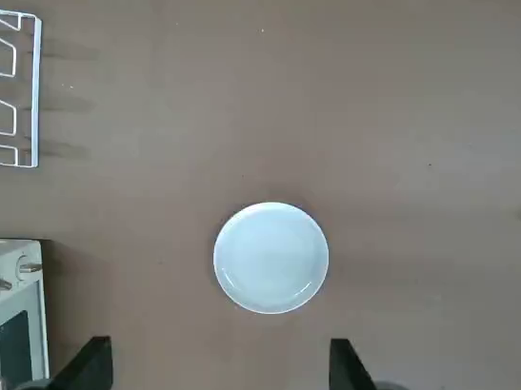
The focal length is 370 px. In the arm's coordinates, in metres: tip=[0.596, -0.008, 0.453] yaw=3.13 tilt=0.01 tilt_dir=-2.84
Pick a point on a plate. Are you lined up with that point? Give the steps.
Plate: at (271, 246)
Spot straight below the gripper: (239, 221)
Gap right in the image: about 0.051 m
Gap up in the image: about -0.041 m
Image right, in the arm's axes = (cos(yaw), sin(yaw)) = (cos(3.13), sin(3.13)) = (-1.000, 0.012)
Image up, in the arm's axes = (-sin(yaw), cos(yaw)) = (-0.012, -1.000)
Move = gap right * image right + gap up * image up = 0.051 * (-1.000, 0.012) + (-0.041) * (-0.012, -1.000) = (-0.051, 0.042) m
Goal = tip + move = (0.596, -0.008) + (-0.051, 0.042) = (0.545, 0.034) m
Length of the move = sqrt((-0.051)^2 + 0.042^2) = 0.066 m
Lined up (within 0.02 m)? 0.066 >= 0.02, so no
